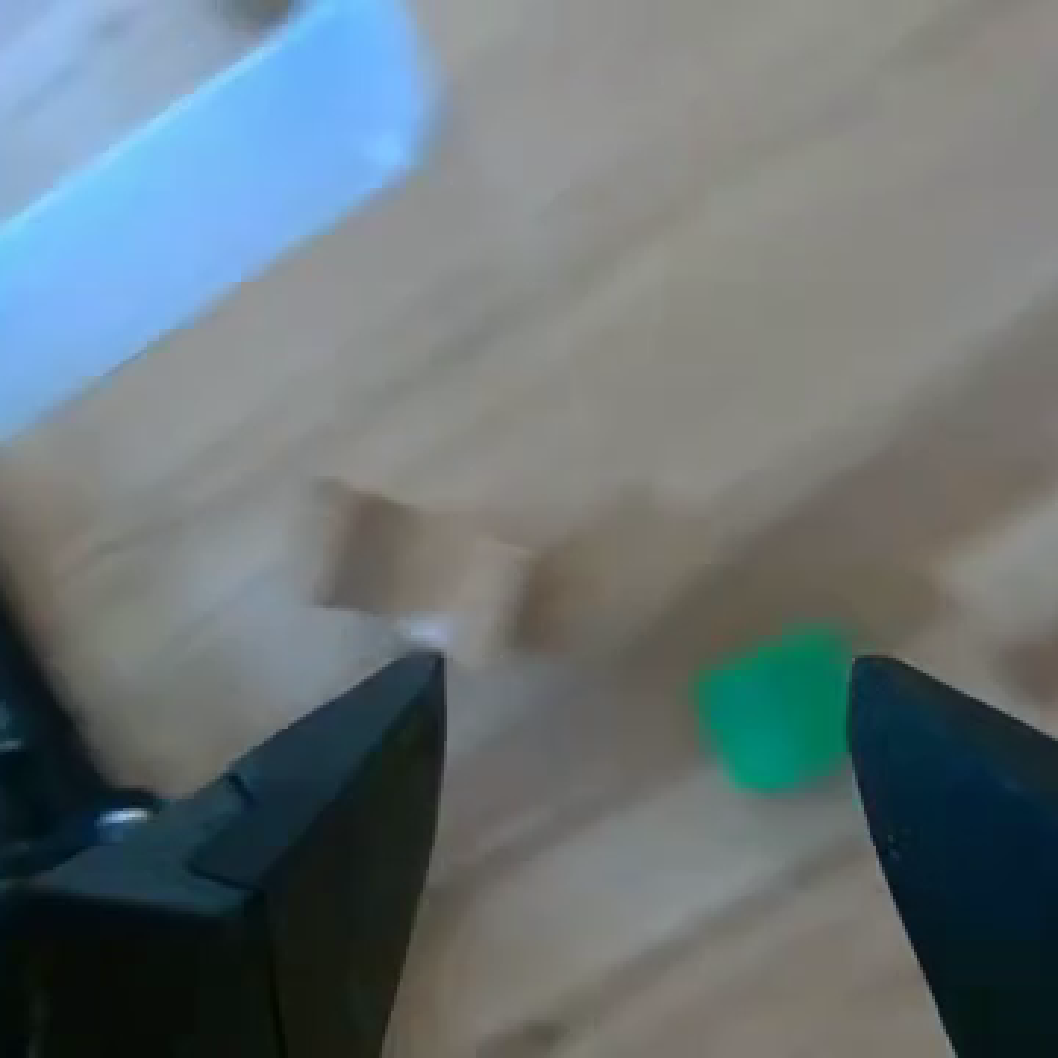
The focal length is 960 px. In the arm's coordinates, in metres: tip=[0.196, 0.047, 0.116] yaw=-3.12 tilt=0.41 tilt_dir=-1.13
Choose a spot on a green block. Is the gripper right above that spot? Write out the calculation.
Green block: at (771, 706)
Where the gripper would land: (712, 627)
Error right in the image ≈ 0.014 m
Error up in the image ≈ -0.018 m
Image right, in the arm's axes = (cos(yaw), sin(yaw)) = (cos(-3.12), sin(-3.12)) = (-1.000, -0.022)
Image up, in the arm's axes = (-sin(yaw), cos(yaw)) = (0.022, -1.000)
Move = error right · image right + error up · image up = 0.014 · (-1.000, -0.022) + (-0.018) · (0.022, -1.000) = (-0.014, 0.018) m
Goal = tip + move = (0.196, 0.047) + (-0.014, 0.018) = (0.182, 0.065) m
Length of the move = √((-0.014)² + 0.018²) = 0.023 m
Lined up (within 0.02 m)? 0.023 ≥ 0.02, so no
